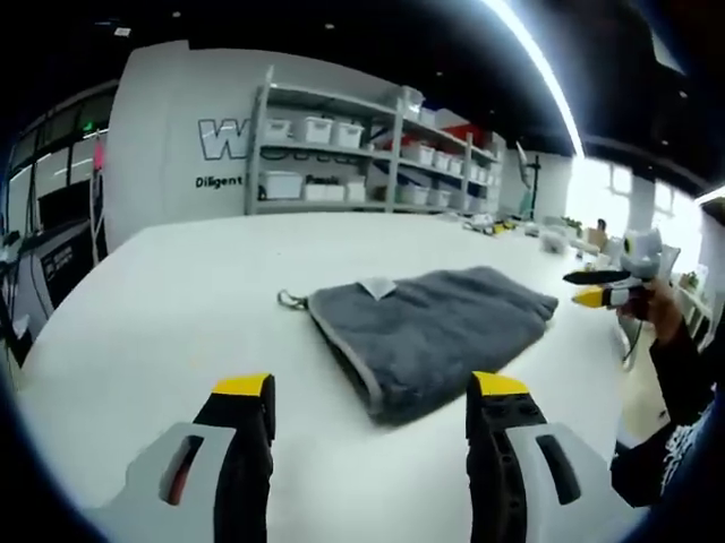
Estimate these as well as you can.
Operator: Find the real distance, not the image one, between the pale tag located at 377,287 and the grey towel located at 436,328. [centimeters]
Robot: 9.3 cm.
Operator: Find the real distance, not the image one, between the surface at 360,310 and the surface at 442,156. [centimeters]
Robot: 342.6 cm.
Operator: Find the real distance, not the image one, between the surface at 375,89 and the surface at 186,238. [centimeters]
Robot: 340.1 cm.
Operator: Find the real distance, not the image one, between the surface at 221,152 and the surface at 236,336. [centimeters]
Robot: 262.3 cm.
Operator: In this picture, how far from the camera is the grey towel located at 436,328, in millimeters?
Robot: 226 mm.
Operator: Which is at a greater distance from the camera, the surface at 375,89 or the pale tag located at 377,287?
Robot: The surface at 375,89.
